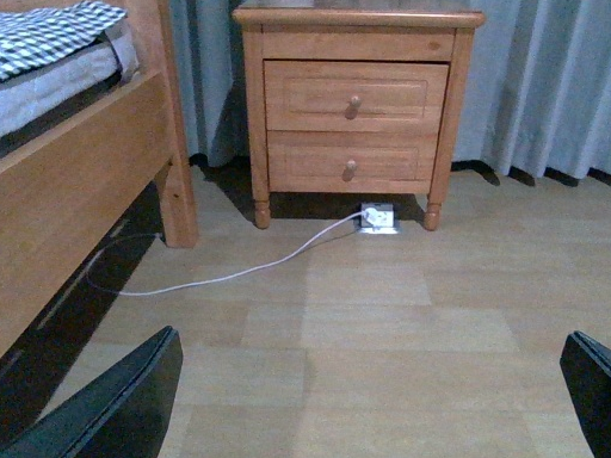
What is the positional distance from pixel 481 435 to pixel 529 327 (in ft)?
0.91

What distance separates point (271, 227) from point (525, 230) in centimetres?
62.8

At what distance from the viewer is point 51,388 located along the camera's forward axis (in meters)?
0.73

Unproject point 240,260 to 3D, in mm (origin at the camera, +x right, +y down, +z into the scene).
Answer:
(-141, 70, 1049)

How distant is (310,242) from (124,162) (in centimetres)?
47.8

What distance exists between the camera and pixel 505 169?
1353mm

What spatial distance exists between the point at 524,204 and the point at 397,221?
37.8cm

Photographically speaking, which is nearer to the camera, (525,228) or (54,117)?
(54,117)

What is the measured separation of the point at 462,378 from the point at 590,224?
0.70 metres

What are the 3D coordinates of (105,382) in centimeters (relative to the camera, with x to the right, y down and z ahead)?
(-3.3, 2.5, 7.8)

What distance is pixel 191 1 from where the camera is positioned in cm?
124.6

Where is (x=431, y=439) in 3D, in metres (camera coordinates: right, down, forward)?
(0.176, 0.295, 0.646)

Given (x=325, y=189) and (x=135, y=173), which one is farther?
(x=325, y=189)

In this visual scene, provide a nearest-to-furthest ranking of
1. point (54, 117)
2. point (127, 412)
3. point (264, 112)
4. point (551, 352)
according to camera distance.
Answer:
point (127, 412) < point (54, 117) < point (551, 352) < point (264, 112)

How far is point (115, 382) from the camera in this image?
3.15 inches

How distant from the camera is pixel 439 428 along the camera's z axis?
660 mm

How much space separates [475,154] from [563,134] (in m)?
0.25

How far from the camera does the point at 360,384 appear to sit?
73.5cm

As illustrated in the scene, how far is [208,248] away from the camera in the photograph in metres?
1.10

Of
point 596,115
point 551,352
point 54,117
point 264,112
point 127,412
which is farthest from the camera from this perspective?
point 596,115

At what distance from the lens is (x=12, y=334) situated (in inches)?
19.50

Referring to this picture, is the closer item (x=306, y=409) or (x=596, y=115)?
(x=306, y=409)

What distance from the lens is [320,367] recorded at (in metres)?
0.77
